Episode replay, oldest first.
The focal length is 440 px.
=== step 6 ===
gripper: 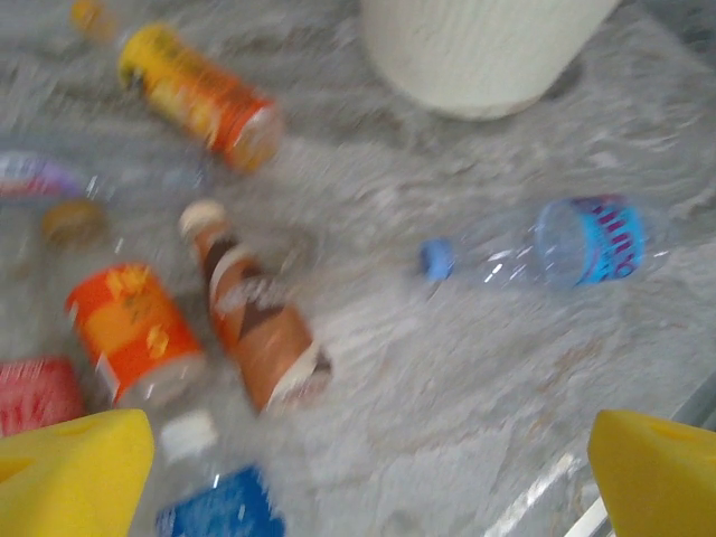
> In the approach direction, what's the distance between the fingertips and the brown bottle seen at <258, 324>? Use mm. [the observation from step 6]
Roughly 159 mm
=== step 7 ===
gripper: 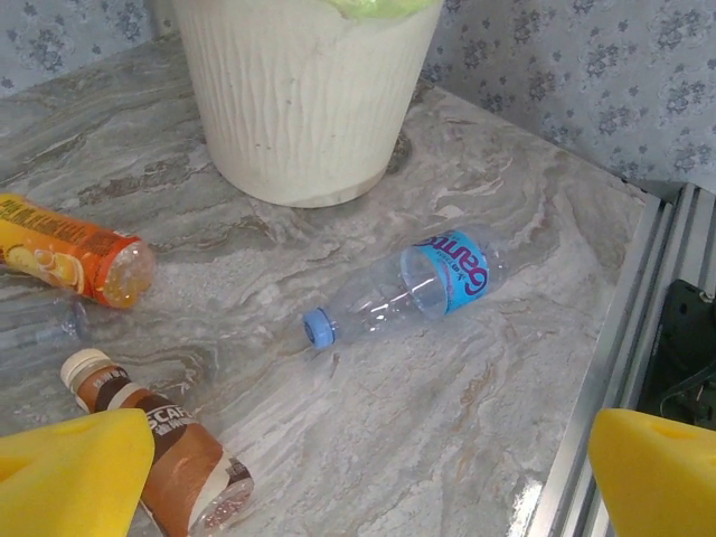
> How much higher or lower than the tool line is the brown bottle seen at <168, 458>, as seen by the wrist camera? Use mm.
145 mm down
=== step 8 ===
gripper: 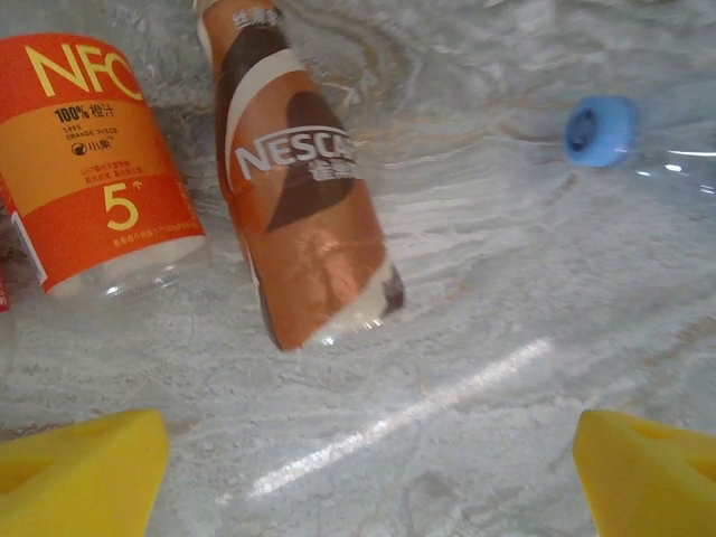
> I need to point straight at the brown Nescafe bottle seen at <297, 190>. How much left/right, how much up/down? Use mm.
25 mm left, 31 mm up
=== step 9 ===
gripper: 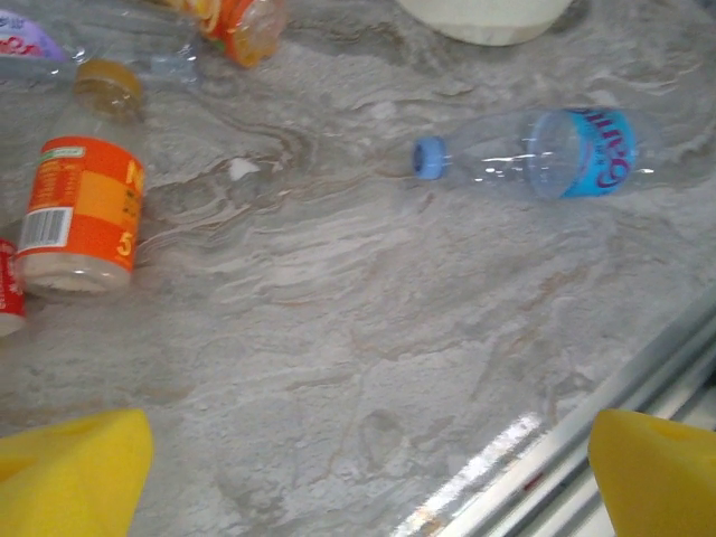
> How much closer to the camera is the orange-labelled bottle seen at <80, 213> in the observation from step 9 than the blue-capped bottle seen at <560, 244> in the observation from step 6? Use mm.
94 mm
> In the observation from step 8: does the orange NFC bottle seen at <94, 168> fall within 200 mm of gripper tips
Yes
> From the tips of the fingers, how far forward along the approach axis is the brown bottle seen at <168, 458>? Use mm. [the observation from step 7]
Roughly 117 mm
